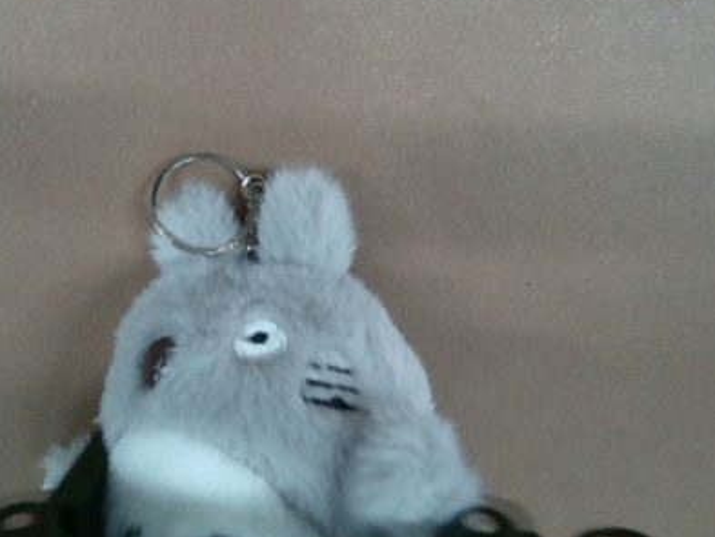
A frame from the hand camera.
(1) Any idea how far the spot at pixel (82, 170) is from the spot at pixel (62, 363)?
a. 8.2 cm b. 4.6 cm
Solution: b
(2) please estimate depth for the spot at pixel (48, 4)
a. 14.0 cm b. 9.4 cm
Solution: a
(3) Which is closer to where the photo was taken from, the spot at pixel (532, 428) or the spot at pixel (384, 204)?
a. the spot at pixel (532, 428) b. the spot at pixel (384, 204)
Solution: b
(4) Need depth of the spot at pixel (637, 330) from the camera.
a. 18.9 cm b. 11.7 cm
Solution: a
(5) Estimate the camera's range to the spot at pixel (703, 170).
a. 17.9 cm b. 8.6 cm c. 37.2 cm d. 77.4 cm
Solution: a
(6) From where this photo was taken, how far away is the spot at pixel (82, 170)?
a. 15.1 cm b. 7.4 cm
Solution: a
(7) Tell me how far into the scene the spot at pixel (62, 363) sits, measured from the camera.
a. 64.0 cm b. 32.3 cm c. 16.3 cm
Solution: c
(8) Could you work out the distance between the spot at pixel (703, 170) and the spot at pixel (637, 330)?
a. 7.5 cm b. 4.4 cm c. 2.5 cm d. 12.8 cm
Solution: b
